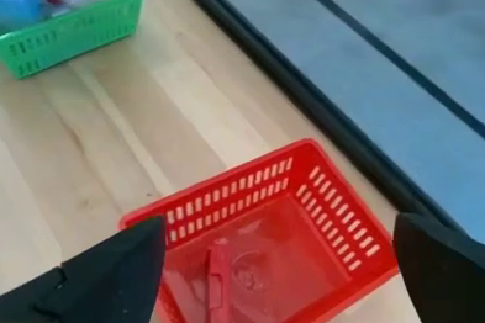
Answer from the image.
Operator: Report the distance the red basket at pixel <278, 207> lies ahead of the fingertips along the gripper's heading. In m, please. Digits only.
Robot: 0.196
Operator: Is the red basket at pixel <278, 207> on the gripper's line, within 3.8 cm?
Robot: No
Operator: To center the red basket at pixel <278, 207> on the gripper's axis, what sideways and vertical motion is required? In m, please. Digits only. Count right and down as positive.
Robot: [0.014, 0.092]
